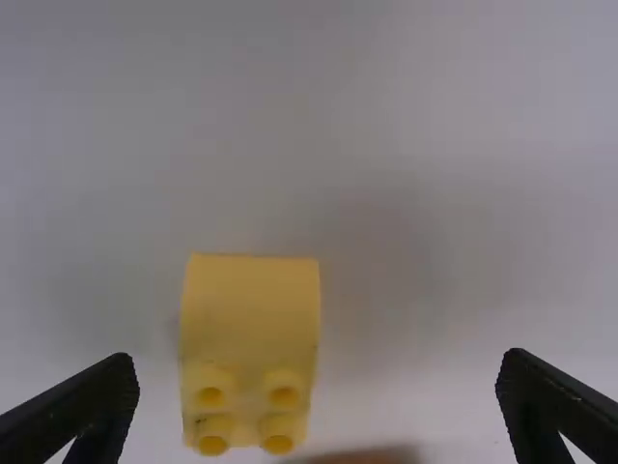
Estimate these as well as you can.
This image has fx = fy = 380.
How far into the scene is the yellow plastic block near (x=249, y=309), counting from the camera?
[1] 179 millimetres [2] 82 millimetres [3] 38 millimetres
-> 2
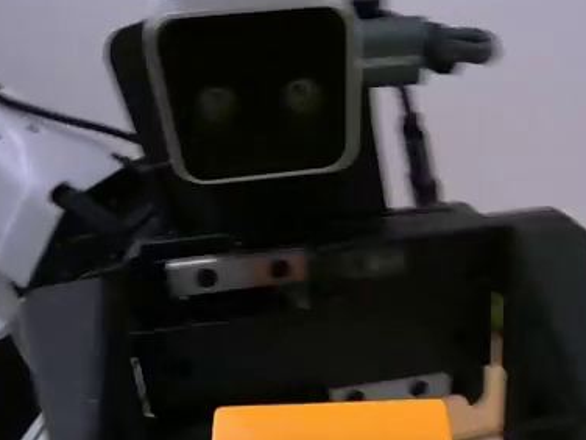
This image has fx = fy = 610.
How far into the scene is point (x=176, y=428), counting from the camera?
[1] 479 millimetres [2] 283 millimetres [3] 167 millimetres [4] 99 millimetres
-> 3
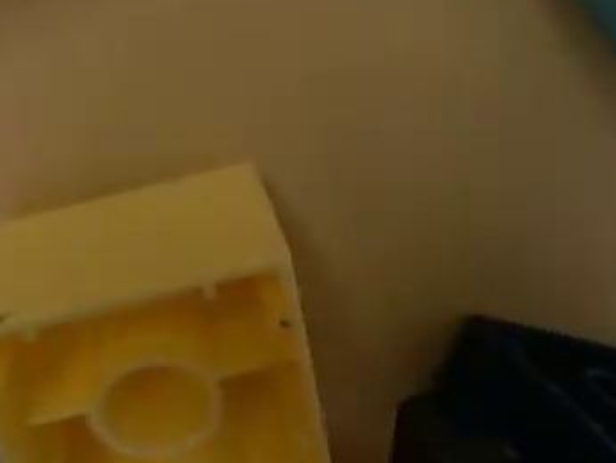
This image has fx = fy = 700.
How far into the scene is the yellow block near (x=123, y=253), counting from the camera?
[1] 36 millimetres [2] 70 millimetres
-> 2
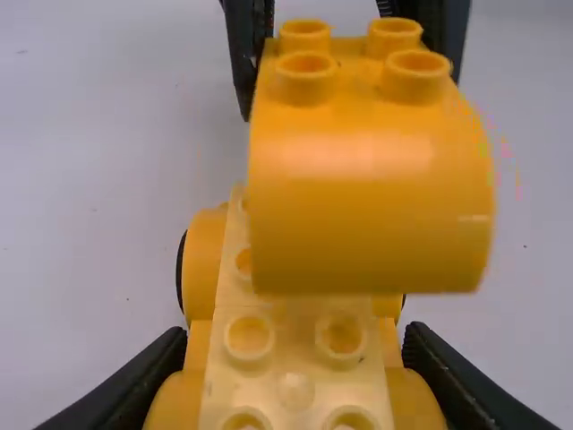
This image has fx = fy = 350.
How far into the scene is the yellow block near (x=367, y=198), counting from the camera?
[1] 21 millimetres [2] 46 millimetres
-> 2
